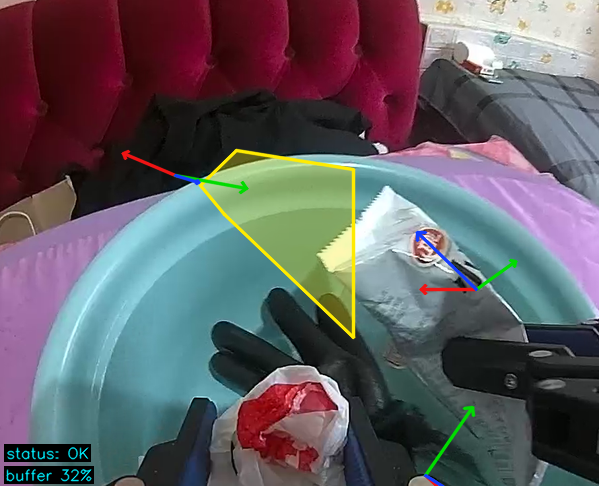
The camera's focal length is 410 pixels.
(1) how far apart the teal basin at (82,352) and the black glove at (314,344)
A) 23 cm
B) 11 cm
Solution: B) 11 cm
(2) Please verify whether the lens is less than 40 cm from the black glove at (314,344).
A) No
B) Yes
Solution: B) Yes
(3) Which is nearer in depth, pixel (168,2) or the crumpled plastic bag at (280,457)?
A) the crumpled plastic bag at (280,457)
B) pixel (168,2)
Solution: A) the crumpled plastic bag at (280,457)
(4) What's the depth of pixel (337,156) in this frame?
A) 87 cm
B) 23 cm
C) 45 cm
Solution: B) 23 cm
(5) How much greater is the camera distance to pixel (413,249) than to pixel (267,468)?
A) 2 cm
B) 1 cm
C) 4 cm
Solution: C) 4 cm
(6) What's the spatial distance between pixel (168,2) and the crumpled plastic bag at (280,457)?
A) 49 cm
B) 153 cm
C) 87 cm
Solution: C) 87 cm
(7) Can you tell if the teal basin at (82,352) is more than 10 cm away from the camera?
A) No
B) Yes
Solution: B) Yes
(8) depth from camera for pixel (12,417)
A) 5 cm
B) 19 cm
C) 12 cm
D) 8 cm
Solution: B) 19 cm
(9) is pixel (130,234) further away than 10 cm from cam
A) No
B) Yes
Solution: B) Yes
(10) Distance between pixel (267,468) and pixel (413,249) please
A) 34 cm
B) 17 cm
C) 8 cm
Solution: C) 8 cm
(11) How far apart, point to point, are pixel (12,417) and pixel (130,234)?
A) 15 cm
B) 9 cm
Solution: A) 15 cm
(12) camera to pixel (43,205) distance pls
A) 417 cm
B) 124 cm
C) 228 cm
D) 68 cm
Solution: D) 68 cm
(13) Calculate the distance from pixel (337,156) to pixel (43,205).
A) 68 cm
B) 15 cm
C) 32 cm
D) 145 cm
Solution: A) 68 cm
